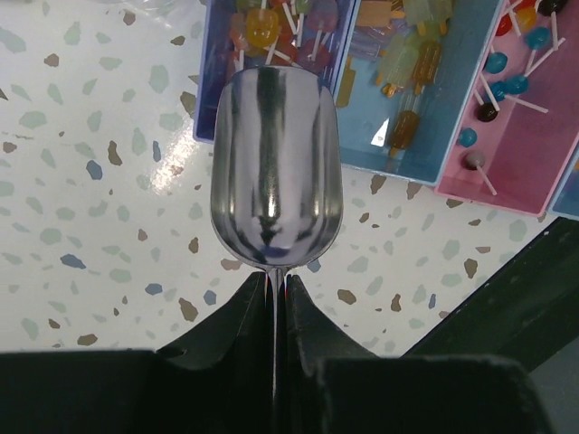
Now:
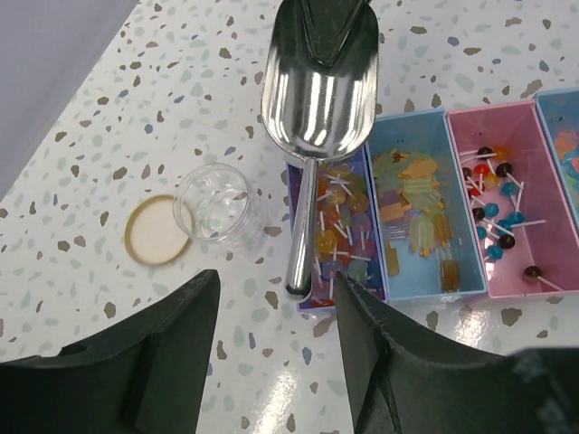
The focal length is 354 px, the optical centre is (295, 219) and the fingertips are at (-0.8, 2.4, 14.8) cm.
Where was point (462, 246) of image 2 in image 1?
[437, 99]
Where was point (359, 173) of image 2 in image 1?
out of view
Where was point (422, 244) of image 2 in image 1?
[392, 78]
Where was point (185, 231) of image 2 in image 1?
out of view
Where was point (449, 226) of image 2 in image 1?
[436, 65]
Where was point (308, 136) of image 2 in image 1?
out of view
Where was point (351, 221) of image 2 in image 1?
[310, 7]
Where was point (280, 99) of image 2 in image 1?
out of view
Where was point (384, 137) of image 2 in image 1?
out of view
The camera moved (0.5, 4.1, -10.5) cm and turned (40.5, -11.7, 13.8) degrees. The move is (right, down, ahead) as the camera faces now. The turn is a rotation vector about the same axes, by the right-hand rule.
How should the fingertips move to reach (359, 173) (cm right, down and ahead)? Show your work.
In image 1: out of view, so can't triangulate
Estimated depth: about 38.1 cm
Right of the camera = (x - centre x) * depth / focal length = (359 - 295) * 38.1 / 354 = 6.9 cm
Down from the camera = (y - centre y) * depth / focal length = (173 - 219) * 38.1 / 354 = -5.0 cm
From the fingertips = (right, down, depth) - fingertips = (6.9, -5.0, 38.1) - (-0.8, 2.4, 14.8) = (7.7, -7.4, 23.3) cm
Between the fingers? no
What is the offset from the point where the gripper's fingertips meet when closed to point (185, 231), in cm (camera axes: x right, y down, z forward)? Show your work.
In image 1: out of view, so can't triangulate
Estimated depth: about 38.6 cm
Right of the camera = (x - centre x) * depth / focal length = (185 - 295) * 38.6 / 354 = -12.0 cm
Down from the camera = (y - centre y) * depth / focal length = (231 - 219) * 38.6 / 354 = 1.3 cm
From the fingertips = (right, down, depth) - fingertips = (-12.0, 1.3, 38.6) - (-0.8, 2.4, 14.8) = (-11.2, -1.1, 23.8) cm
Between the fingers? no
